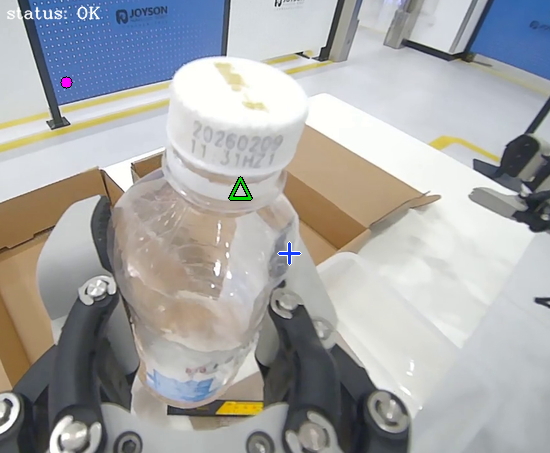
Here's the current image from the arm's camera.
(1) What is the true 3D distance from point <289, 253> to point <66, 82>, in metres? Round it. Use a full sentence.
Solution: A string stretched from point <289, 253> to point <66, 82> would measure 2.5 m.
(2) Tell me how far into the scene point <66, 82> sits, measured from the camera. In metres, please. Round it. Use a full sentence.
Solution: From where the picture was taken, point <66, 82> is about 1.9 m away.
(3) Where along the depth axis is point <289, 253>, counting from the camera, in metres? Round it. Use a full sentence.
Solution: Relative to the camera, point <289, 253> sits at a depth of 0.1 m.
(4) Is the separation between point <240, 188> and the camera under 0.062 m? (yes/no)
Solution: no
